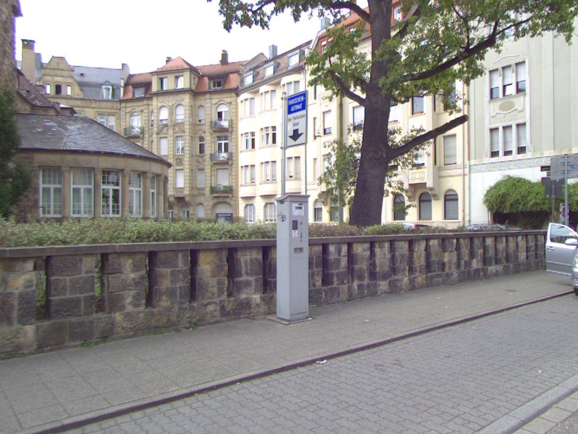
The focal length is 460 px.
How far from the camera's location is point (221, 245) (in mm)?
6395

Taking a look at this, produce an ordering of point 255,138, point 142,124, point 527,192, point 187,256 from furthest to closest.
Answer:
point 142,124 > point 255,138 > point 527,192 > point 187,256

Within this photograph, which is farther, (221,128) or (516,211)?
(221,128)

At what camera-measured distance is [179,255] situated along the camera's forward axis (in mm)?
6028

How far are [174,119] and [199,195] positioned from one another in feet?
29.4

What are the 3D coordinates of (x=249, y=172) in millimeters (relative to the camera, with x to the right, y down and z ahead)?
(-4220, -4597, 49468)

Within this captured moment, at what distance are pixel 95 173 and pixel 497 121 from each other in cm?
2405

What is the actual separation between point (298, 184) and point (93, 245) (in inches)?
1511

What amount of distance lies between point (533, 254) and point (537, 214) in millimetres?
15443

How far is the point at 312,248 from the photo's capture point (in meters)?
7.46

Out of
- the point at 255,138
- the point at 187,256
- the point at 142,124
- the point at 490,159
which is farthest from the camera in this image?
the point at 142,124

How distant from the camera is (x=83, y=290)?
21.3 feet

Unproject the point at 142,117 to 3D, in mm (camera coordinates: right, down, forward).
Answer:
(-17803, -11699, 56183)

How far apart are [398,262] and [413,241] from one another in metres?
0.66

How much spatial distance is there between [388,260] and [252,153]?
137 ft

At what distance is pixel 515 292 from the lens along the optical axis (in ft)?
28.8

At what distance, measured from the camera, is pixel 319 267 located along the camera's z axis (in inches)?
297

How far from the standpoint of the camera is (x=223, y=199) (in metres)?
52.4

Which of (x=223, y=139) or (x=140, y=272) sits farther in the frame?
(x=223, y=139)

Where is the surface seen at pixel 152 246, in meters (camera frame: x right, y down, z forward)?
(-1.71, 0.35, 5.78)

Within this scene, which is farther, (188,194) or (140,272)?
(188,194)

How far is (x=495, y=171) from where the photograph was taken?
28.7 metres

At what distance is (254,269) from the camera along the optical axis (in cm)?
677
